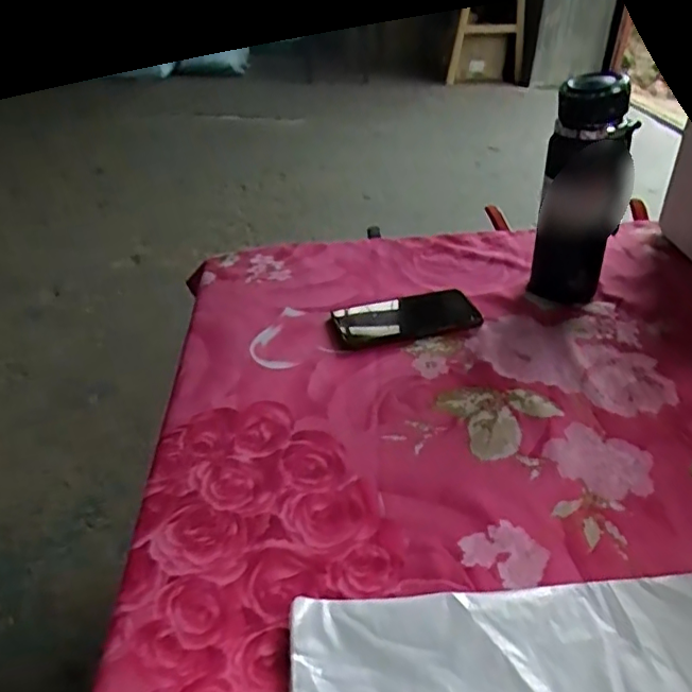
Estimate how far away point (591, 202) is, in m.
0.626
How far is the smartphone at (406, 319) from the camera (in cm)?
70.1
